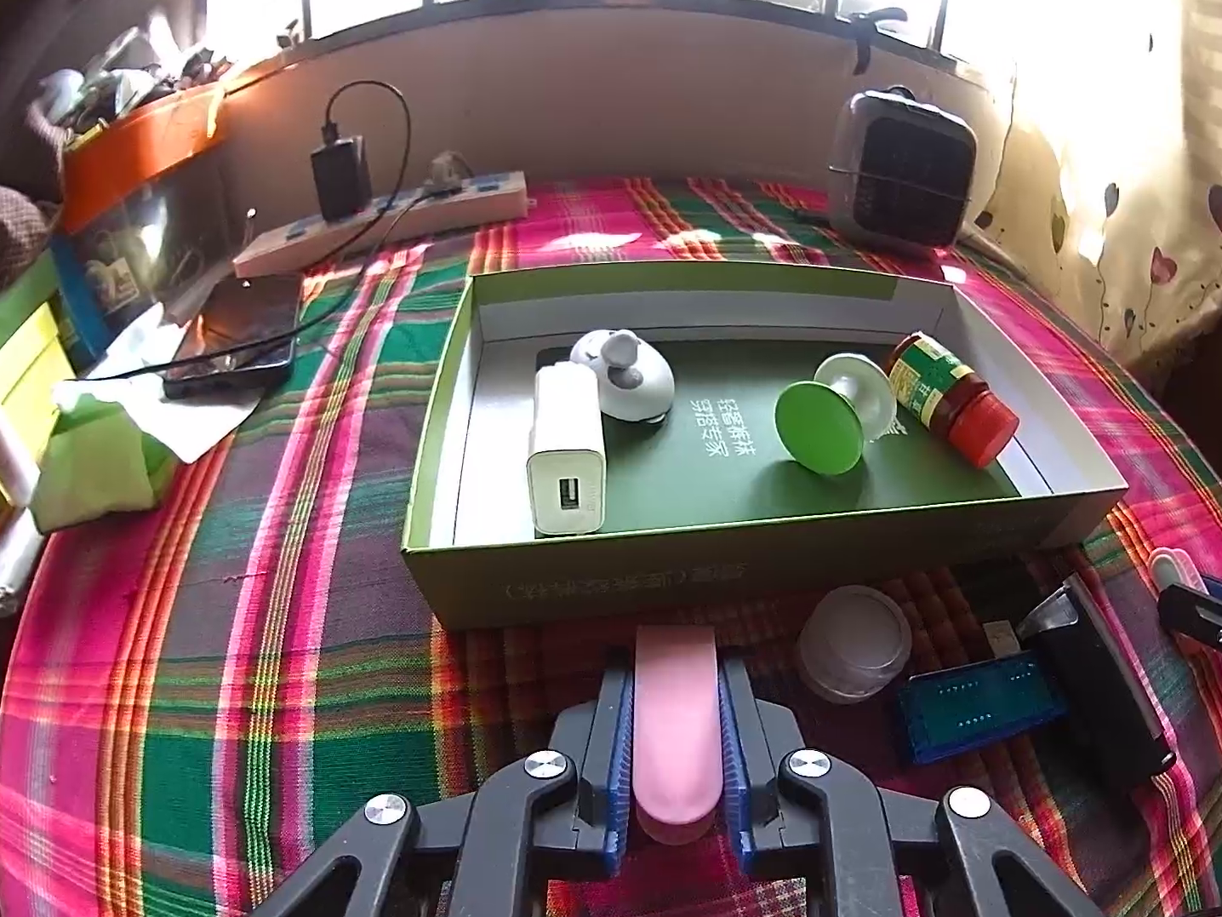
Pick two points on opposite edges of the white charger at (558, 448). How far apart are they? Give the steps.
Physical size: about 1.9 cm
Opposite edges: (529, 448), (603, 448)
Apparent size = 603 - 529 = 74 px
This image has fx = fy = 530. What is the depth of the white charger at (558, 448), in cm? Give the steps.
Distance = focal length * physical size / apparent size = 530 * 1.9 / 74 = 13.6 cm
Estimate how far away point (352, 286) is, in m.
0.258
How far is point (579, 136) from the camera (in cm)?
41.5
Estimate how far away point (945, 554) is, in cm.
14.7
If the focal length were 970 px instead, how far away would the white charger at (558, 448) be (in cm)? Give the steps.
Distance = focal length * physical size / apparent size = 970 * 1.9 / 74 = 24.9 cm
